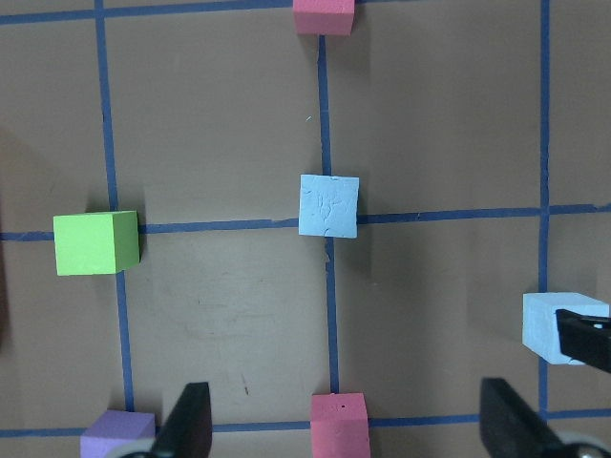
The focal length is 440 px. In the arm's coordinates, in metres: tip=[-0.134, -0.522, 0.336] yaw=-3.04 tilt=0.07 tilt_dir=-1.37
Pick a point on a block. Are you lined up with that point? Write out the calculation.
Block: pixel (94, 242)
Going straight down, the gripper lands at: (324, 269)
Offset right in the picture ≈ -0.234 m
Offset up in the picture ≈ 0.039 m
Picture right, in the arm's axes = (cos(yaw), sin(yaw)) = (cos(-3.04), sin(-3.04)) = (-0.995, -0.101)
Picture up, in the arm's axes = (-sin(yaw), cos(yaw)) = (0.101, -0.995)
Move = offset right * picture right + offset up * picture up = -0.234 * (-0.995, -0.101) + 0.039 * (0.101, -0.995) = (0.237, -0.015) m
Goal = tip + move = (-0.134, -0.522) + (0.237, -0.015) = (0.103, -0.537) m
Length of the move = sqrt(0.237^2 + (-0.015)^2) = 0.237 m
Lined up (within 0.02 m)? 0.237 >= 0.02, so no
